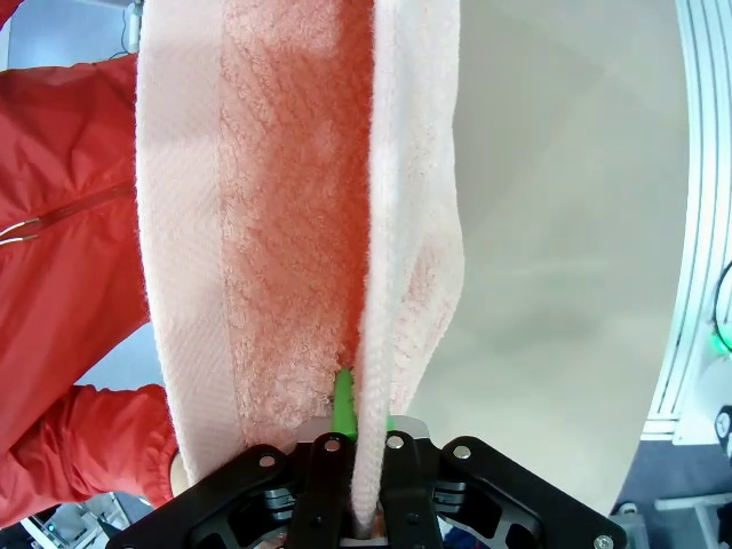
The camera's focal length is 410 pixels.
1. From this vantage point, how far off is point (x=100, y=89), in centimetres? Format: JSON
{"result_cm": 35.0}
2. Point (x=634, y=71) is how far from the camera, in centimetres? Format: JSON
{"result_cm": 35.1}
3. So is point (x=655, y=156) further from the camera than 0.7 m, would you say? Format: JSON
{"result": false}
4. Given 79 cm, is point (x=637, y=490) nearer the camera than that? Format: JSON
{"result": false}
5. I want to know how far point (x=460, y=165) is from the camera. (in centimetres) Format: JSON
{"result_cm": 45.0}
